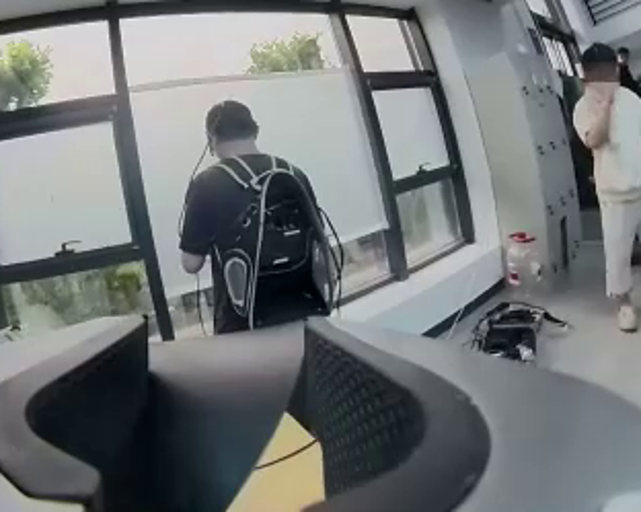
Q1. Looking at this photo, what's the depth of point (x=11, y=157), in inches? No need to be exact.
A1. It's about 41 in away.

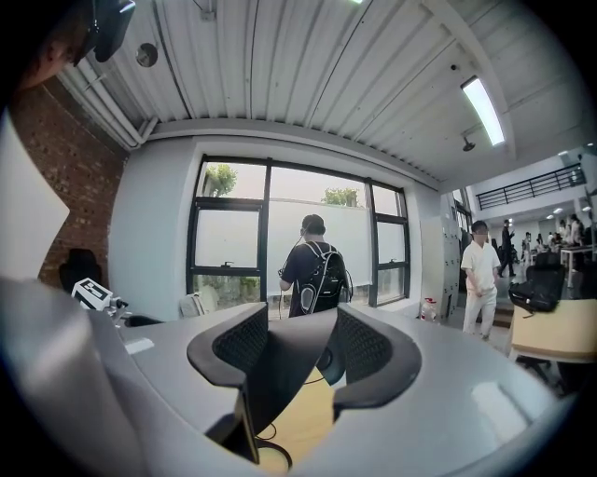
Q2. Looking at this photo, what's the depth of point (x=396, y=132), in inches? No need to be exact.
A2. It's about 58 in away.

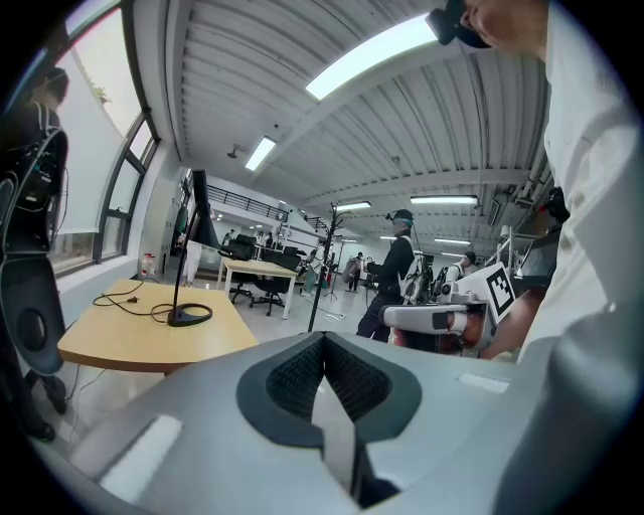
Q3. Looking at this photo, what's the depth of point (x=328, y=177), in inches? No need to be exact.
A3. It's about 128 in away.

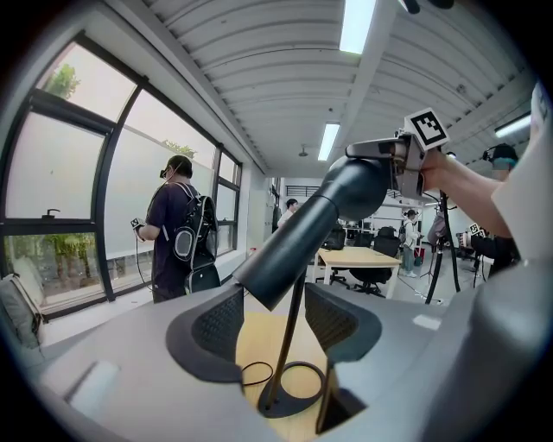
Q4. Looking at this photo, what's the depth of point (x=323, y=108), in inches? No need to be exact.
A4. It's about 60 in away.

